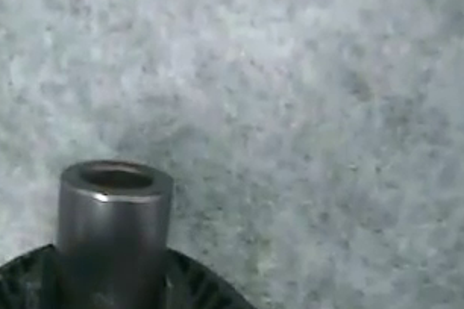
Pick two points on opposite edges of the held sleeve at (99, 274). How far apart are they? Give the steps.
Real size ≈ 1.7 cm
Edge pixels: (63, 274), (164, 276)
Size in pixels = √((164 − 63)² + (276 − 274)²) = 101 px
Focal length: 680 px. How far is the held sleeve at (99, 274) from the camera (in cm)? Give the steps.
Depth = focal length × real size ÷ size in pixels = 680 × 1.7 ÷ 101 = 11.4 cm
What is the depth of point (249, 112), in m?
0.13
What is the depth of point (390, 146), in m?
0.13
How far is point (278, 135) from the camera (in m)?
0.13
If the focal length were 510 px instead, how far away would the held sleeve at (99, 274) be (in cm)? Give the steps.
Depth = focal length × real size ÷ size in pixels = 510 × 1.7 ÷ 101 = 8.6 cm
